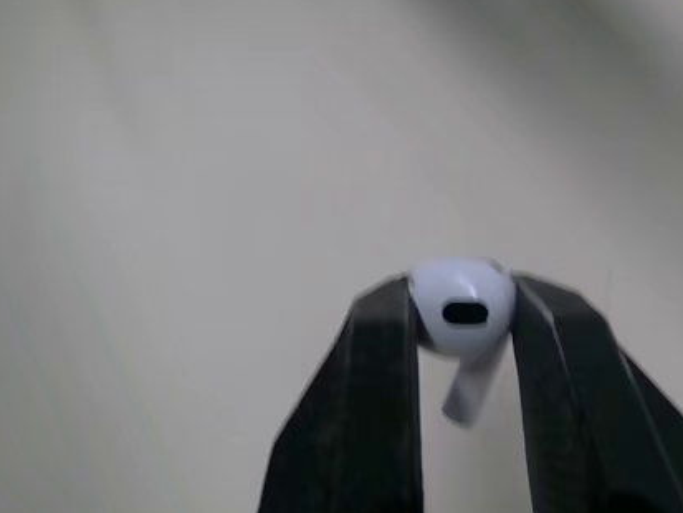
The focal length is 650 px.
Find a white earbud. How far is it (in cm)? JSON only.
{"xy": [463, 297], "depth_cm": 9.2}
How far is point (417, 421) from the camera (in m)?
0.067
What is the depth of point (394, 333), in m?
0.076
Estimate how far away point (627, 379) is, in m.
0.070
